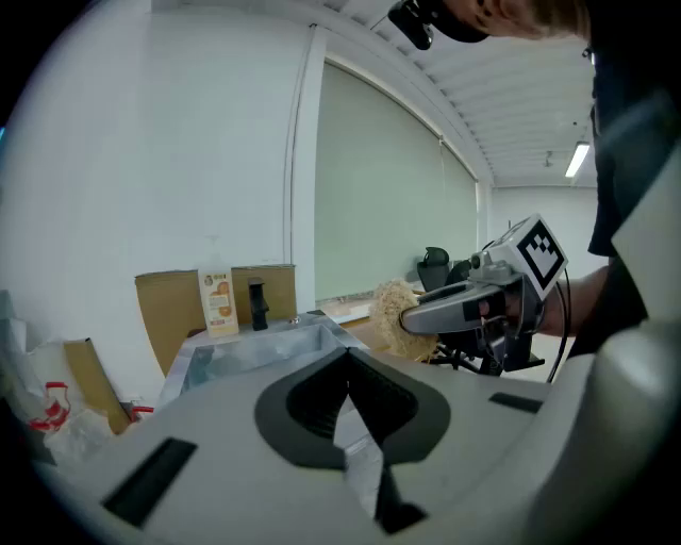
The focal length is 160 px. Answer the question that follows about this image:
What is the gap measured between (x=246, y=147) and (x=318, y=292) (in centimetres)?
81.3

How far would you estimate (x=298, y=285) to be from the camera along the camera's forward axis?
65.6 centimetres

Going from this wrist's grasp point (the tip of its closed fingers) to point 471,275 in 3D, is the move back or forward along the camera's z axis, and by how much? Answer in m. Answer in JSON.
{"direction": "forward", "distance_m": 0.065}

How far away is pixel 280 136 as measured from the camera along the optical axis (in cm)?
55.7

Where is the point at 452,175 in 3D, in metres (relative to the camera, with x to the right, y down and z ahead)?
(1.653, -1.437, 1.954)

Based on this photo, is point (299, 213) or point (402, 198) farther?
point (402, 198)

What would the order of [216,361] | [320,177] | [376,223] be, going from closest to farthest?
[216,361] → [320,177] → [376,223]

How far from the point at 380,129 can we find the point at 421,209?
2.796 feet

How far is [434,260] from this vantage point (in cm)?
133.9

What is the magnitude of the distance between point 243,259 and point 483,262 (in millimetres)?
673

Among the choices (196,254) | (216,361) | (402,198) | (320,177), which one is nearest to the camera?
(216,361)

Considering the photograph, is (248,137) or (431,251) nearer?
(248,137)

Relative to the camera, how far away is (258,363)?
0.443 metres

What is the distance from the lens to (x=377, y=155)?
1.110m

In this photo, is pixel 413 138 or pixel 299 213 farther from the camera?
pixel 413 138

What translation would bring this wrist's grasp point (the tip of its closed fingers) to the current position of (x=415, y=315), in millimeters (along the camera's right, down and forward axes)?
(62, -8, 36)

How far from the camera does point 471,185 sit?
8.301 ft

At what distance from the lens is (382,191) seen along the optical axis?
3.824 ft

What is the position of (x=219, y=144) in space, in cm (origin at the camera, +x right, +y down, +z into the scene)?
(-48.5, -49.1, 43.7)

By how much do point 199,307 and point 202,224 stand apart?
294 mm

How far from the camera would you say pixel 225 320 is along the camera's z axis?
1.353ft

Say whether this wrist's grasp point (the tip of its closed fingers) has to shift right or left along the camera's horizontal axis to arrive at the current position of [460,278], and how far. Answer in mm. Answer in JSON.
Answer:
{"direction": "right", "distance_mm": 743}

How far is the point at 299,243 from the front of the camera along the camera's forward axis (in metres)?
0.644

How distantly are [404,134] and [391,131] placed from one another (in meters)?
0.243

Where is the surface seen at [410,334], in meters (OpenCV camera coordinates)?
(0.069, 0.068, 0.153)

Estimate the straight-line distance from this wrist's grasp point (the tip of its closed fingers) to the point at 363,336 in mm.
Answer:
681

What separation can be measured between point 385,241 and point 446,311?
1145mm
